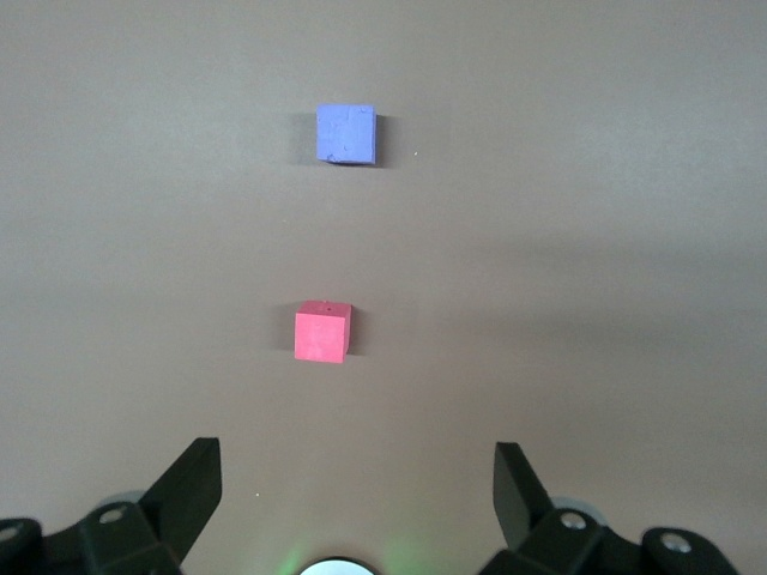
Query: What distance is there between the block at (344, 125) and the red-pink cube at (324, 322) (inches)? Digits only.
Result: 9.0
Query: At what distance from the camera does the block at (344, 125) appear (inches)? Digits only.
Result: 19.9
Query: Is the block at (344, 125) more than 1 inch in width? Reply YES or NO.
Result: YES
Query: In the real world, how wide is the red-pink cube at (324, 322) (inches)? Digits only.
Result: 2.6
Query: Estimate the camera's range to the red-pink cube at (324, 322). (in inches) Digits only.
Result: 22.1
